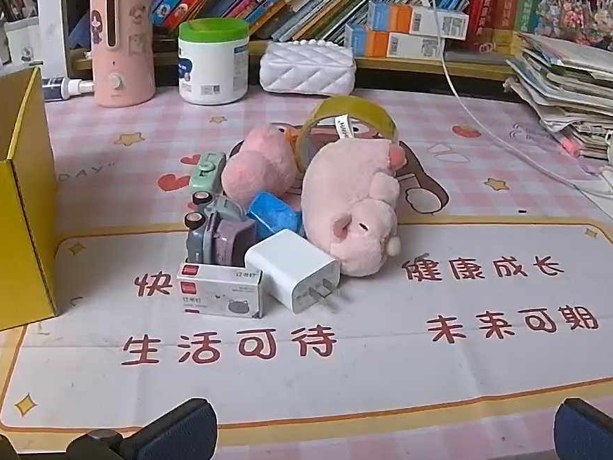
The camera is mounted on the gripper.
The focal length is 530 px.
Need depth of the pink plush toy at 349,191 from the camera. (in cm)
Maybe 35.9 cm.
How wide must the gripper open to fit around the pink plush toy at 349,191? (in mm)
I'd put it at 67 mm.
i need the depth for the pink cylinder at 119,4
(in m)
Looks like 0.503 m.
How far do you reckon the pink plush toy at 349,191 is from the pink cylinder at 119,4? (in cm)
Best guess: 41.7 cm.
